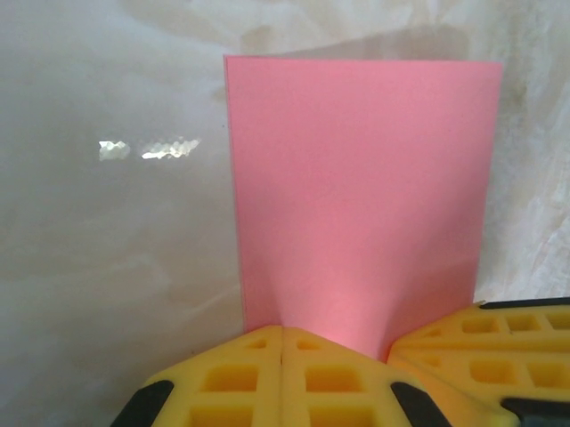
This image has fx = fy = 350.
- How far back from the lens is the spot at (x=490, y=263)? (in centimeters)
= 16.9
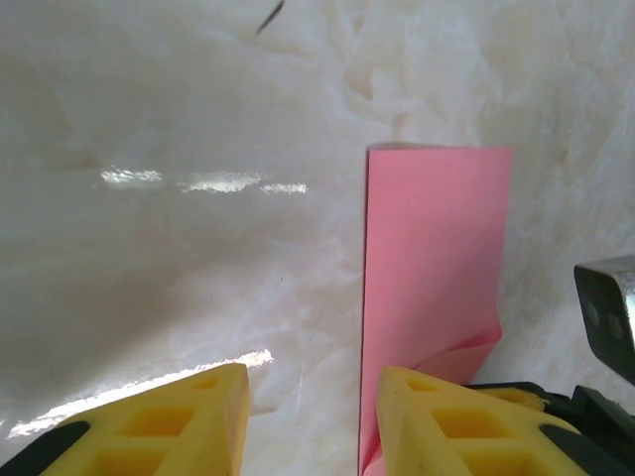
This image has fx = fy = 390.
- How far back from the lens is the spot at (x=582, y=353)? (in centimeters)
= 30.2
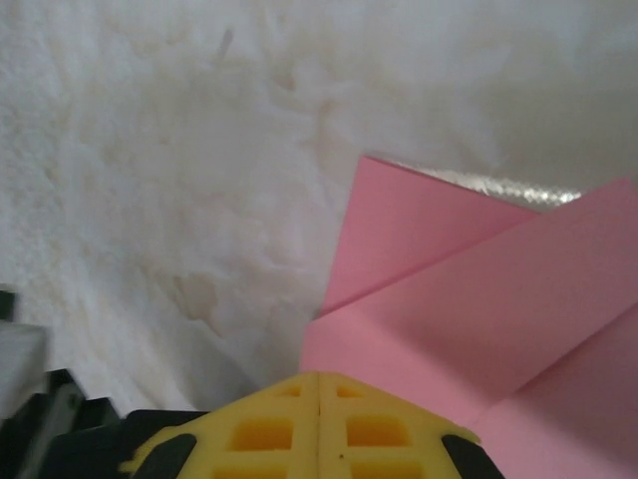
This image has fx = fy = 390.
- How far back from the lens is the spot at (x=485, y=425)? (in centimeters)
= 10.1
